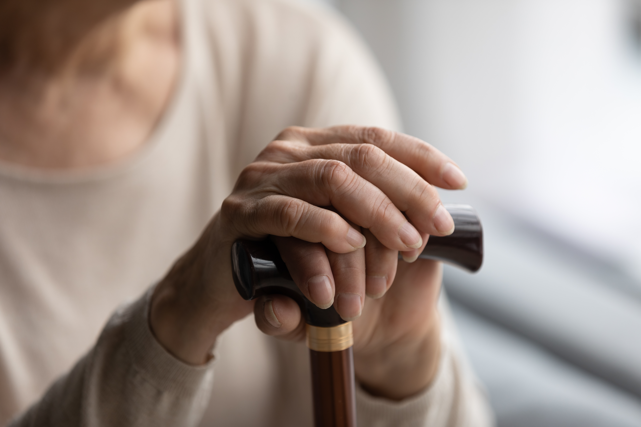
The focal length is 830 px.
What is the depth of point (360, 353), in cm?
51.2
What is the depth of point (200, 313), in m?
0.443
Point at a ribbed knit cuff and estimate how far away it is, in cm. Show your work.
Pixel: (159, 356)
Endpoints: (122, 309), (194, 395)
Size in the image = √((194 - 122)² + (395 - 309)²) = 112 px
Physical size ≈ 6.1 cm
Distance = focal length × physical size / size in the image = 830 × 6.1 / 112 = 45.2 cm
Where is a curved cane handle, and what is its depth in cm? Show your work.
Pixel: (277, 280)
Endpoints: (235, 283), (481, 239)
Size in the image = √((481 - 235)² + (283 - 239)²) = 250 px
Physical size ≈ 12.0 cm
Distance = focal length × physical size / size in the image = 830 × 12.0 / 250 = 39.8 cm
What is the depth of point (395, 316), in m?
0.494
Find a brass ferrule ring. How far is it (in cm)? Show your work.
Pixel: (330, 337)
Endpoints: (306, 340), (353, 336)
Size in the image = √((353 - 306)² + (340 - 336)²) = 47 px
Physical size ≈ 2.3 cm
Distance = focal length × physical size / size in the image = 830 × 2.3 / 47 = 40.6 cm
